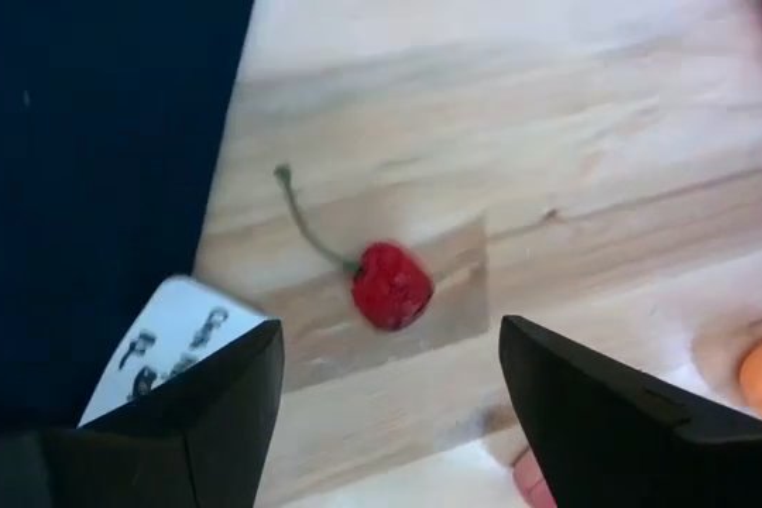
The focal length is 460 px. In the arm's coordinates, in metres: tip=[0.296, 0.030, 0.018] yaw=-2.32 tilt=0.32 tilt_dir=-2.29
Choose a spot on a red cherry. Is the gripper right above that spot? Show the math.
Red cherry: pixel (392, 285)
Going straight down, the gripper lands at: (372, 317)
Error right in the image ≈ 0.005 m
Error up in the image ≈ 0.008 m
Image right, in the arm's axes = (cos(yaw), sin(yaw)) = (cos(-2.32), sin(-2.32)) = (-0.681, -0.732)
Image up, in the arm's axes = (-sin(yaw), cos(yaw)) = (0.732, -0.681)
Move = error right × image right + error up × image up = 0.005 × (-0.681, -0.732) + 0.008 × (0.732, -0.681) = (0.002, -0.009) m
New position = tip + move = (0.296, 0.030) + (0.002, -0.009) = (0.298, 0.021) m
Length of the move = √(0.002² + (-0.009)²) = 0.009 m
Lined up (within 0.02 m)? 0.009 < 0.02, so yes
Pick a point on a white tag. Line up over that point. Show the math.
White tag: pixel (167, 353)
Going straight down, the gripper lands at: (372, 317)
Error right in the image ≈ -0.052 m
Error up in the image ≈ -0.006 m
Image right, in the arm's axes = (cos(yaw), sin(yaw)) = (cos(-2.32), sin(-2.32)) = (-0.681, -0.732)
Image up, in the arm's axes = (-sin(yaw), cos(yaw)) = (0.732, -0.681)
Move = error right × image right + error up × image up = -0.052 × (-0.681, -0.732) + (-0.006) × (0.732, -0.681) = (0.031, 0.042) m
New position = tip + move = (0.296, 0.030) + (0.031, 0.042) = (0.327, 0.072) m
Length of the move = √(0.031² + 0.042²) = 0.052 m
Lined up before the move (within 0.02 m)? 0.052 ≥ 0.02, so no
